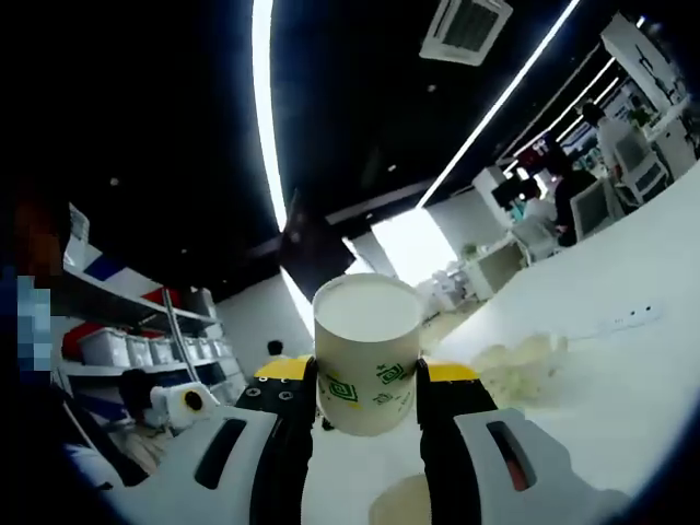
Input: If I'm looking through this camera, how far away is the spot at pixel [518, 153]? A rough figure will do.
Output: The spot at pixel [518, 153] sits about 92 inches away.
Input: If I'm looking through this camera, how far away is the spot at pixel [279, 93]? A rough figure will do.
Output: The spot at pixel [279, 93] sits about 62 inches away.
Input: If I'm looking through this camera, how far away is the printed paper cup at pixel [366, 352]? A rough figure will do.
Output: The printed paper cup at pixel [366, 352] sits about 4 inches away.
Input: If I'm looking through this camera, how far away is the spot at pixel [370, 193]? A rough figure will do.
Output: The spot at pixel [370, 193] sits about 168 inches away.
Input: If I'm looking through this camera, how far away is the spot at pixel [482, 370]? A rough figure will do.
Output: The spot at pixel [482, 370] sits about 11 inches away.
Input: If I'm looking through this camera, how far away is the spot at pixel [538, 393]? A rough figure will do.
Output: The spot at pixel [538, 393] sits about 8 inches away.
